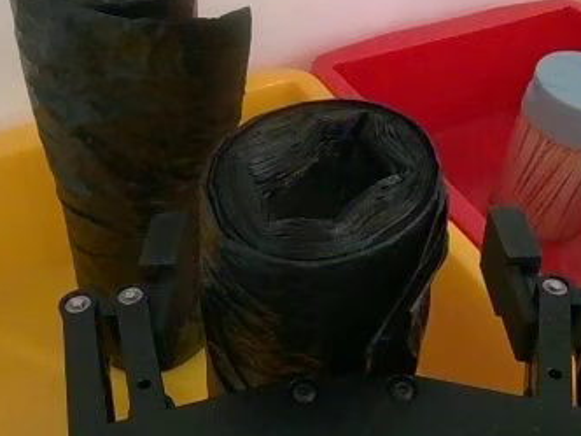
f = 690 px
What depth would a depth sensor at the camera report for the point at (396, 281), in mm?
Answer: roughly 116 mm
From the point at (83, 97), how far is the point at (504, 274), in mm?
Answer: roughly 112 mm
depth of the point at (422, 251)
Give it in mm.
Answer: roughly 119 mm
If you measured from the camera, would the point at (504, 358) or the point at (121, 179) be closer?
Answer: the point at (121, 179)
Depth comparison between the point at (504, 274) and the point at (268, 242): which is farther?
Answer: the point at (504, 274)
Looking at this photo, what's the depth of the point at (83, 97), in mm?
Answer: roughly 175 mm
